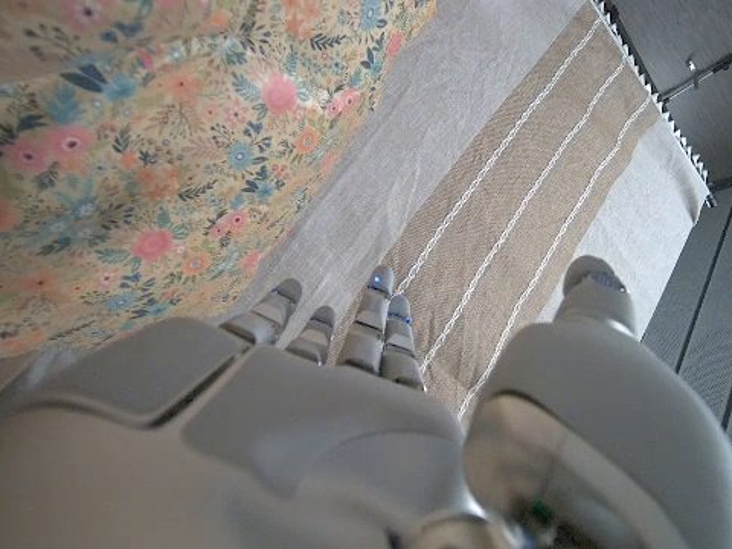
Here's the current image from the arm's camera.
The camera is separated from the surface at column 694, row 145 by 67 in.
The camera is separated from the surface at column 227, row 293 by 15 in.
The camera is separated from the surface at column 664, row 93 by 65 in.
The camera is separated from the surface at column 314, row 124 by 10 in.
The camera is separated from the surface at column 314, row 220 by 22 in.
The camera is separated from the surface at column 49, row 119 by 6 in.
